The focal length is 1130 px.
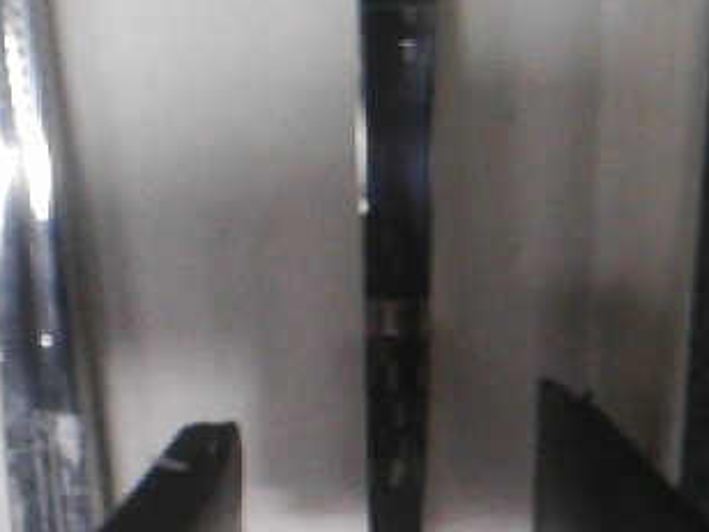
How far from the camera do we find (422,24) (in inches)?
4.67

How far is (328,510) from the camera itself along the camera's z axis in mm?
143

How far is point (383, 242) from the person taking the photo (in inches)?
5.04

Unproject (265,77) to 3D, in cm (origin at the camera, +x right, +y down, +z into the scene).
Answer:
(-1.0, -2.1, 12.3)

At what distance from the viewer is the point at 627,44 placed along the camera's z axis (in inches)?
4.62

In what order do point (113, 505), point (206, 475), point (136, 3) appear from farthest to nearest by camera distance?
point (113, 505) → point (136, 3) → point (206, 475)

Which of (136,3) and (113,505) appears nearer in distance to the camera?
(136,3)

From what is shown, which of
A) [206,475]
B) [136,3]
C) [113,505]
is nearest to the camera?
[206,475]

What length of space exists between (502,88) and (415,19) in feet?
0.040

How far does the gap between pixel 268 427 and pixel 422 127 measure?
4.2 centimetres

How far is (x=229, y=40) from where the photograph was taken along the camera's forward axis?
0.122 metres

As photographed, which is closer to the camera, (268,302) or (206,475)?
(206,475)

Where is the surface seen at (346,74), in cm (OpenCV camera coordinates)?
(-0.1, -2.1, 12.2)

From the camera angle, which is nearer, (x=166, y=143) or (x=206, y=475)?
(x=206, y=475)

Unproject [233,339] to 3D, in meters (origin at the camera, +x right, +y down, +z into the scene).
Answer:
(-0.014, 0.009, 0.135)

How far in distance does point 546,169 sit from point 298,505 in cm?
5.2

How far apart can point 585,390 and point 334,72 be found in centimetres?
4.7

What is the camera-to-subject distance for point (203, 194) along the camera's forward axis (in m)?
0.129

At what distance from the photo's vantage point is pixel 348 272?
130mm

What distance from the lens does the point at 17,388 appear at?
13.9 cm

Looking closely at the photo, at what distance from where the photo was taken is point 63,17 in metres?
0.123
